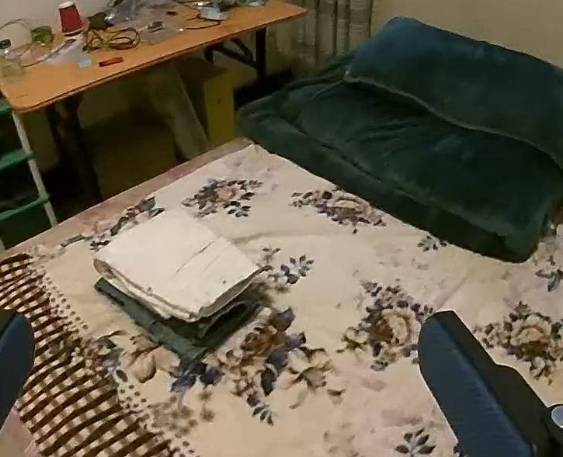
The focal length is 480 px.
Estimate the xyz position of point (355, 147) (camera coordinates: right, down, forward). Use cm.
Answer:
(19.5, -21.0, 123.9)

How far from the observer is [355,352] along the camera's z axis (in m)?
0.908

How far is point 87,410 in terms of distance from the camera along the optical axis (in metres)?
0.791

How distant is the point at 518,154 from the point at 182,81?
1416 millimetres

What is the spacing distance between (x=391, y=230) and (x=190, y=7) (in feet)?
4.072

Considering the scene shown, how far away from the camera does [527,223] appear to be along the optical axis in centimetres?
104.5

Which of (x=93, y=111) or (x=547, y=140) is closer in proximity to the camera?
(x=547, y=140)

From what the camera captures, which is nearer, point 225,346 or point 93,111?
point 225,346

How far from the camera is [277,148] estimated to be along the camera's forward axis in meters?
1.377

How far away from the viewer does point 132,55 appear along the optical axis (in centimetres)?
146.1

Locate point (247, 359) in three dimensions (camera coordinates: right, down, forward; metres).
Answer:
(-0.061, 0.251, 0.897)

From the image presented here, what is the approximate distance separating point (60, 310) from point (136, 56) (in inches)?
35.34

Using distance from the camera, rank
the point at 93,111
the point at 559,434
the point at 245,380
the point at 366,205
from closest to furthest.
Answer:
the point at 559,434, the point at 245,380, the point at 366,205, the point at 93,111

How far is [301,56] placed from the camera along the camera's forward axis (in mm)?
2463

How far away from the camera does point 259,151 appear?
54.75 inches

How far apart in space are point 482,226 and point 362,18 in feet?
4.858

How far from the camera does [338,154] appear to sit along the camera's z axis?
4.154 feet

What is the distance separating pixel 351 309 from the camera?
98.6 cm

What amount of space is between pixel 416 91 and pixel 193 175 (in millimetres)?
662

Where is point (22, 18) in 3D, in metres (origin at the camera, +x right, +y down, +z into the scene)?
(-0.978, -0.791, 1.510)

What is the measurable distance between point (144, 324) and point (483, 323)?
0.701m

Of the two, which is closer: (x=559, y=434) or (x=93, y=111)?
(x=559, y=434)

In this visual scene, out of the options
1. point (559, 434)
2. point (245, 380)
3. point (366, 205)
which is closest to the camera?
point (559, 434)
